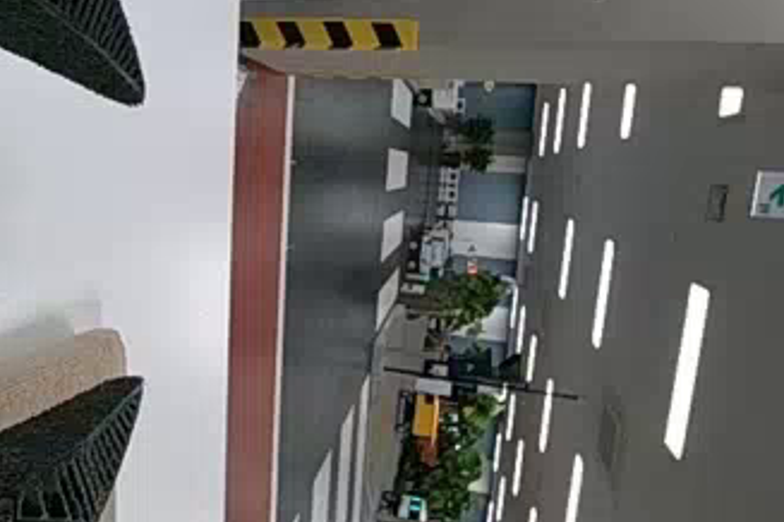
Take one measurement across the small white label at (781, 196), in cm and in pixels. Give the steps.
True size: about 22.1 cm
Endpoints: (780, 219), (783, 174)
Size in the image = sqrt((783 - 780)^2 + (219 - 174)^2) = 45 px
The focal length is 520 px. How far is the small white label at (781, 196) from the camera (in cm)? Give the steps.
Distance = focal length * true size / size in the image = 520 * 22.1 / 45 = 255.4 cm
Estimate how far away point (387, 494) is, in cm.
818.1
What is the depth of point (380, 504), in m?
8.043
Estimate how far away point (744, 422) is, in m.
2.944
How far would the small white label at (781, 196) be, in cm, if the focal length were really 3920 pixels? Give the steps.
Distance = focal length * true size / size in the image = 3920 * 22.1 / 45 = 1925.2 cm
